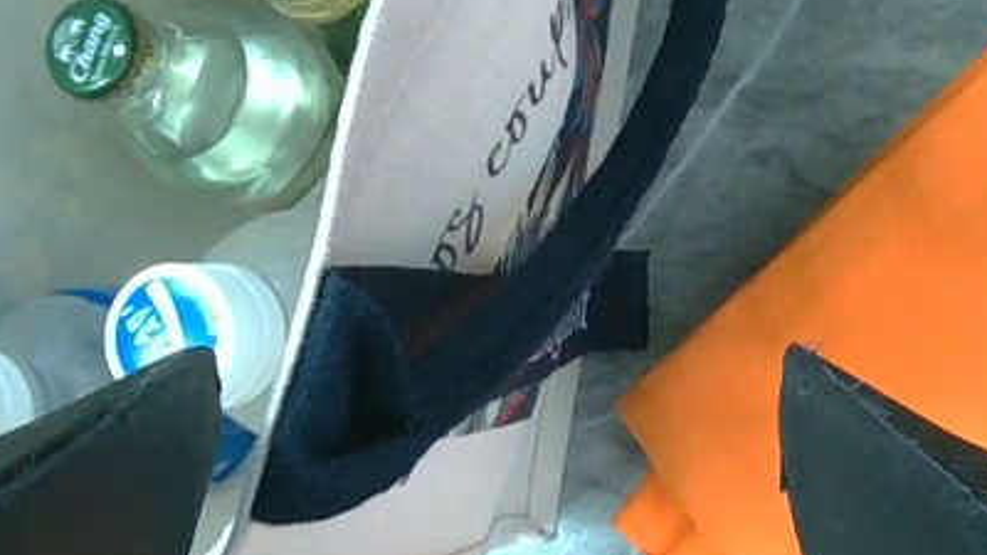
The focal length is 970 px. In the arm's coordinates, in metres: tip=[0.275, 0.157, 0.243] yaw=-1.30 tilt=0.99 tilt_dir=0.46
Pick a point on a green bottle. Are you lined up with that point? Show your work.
Green bottle: pixel (220, 94)
Going straight down, the gripper lands at: (535, 366)
Offset right in the image ≈ -0.115 m
Offset up in the image ≈ 0.075 m
Image right, in the arm's axes = (cos(yaw), sin(yaw)) = (cos(-1.30), sin(-1.30)) = (0.267, -0.964)
Image up, in the arm's axes = (-sin(yaw), cos(yaw)) = (0.964, 0.267)
Move = offset right × image right + offset up × image up = -0.115 × (0.267, -0.964) + 0.075 × (0.964, 0.267) = (0.042, 0.131) m
Target = tip + move = (0.275, 0.157) + (0.042, 0.131) = (0.317, 0.288) m
Length of the move = √(0.042² + 0.131²) = 0.138 m
Lined up (within 0.02 m)? 0.138 ≥ 0.02, so no
